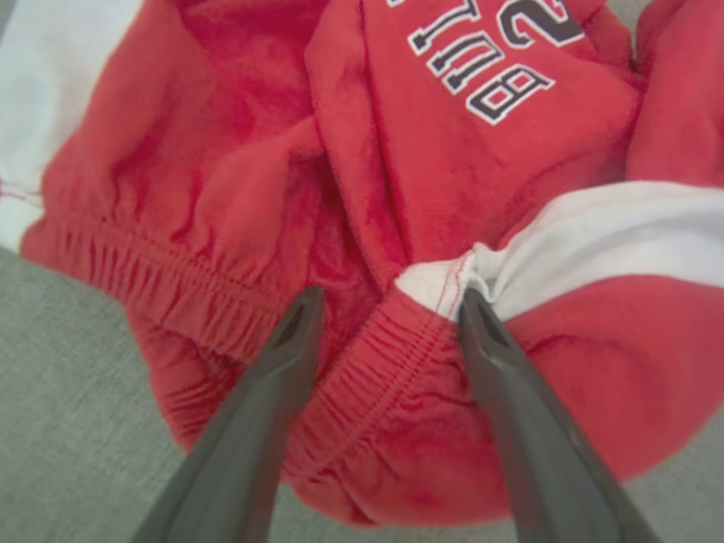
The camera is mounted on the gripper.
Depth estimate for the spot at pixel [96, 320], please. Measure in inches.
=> 4.6 inches
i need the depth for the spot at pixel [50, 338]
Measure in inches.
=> 4.5 inches
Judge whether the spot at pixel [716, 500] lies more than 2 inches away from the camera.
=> yep
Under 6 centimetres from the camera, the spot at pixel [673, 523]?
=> nope
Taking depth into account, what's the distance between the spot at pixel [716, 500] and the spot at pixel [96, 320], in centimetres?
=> 24.2 centimetres
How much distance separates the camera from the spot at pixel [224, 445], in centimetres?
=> 6.2 centimetres
